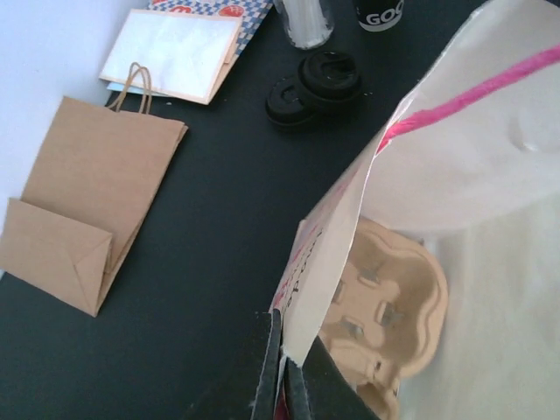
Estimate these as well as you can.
For the spot at pixel 81,45 and the spot at pixel 246,195, whose distance to the camera is larger? Tell me briefly. the spot at pixel 81,45
How long would a straight line from the spot at pixel 161,17 to the spot at pixel 81,45 be? Tell me briefly. Roughly 15.2 cm.
I'm trying to tell which is farther from the camera, the spot at pixel 217,334 or the spot at pixel 316,355. Answer in a sentence. The spot at pixel 217,334 is further.
Need the camera-distance difference: the spot at pixel 161,17 minus the spot at pixel 4,339. Answer in a sentence. The gap is 10.8 cm.
Straight-line distance, the spot at pixel 316,355 to the spot at pixel 4,339? Tell me briefly. Just about 61.8 cm.
Give the depth of the spot at pixel 133,47 relative to the camera. Answer in a sentence. It's 61.6 cm away.
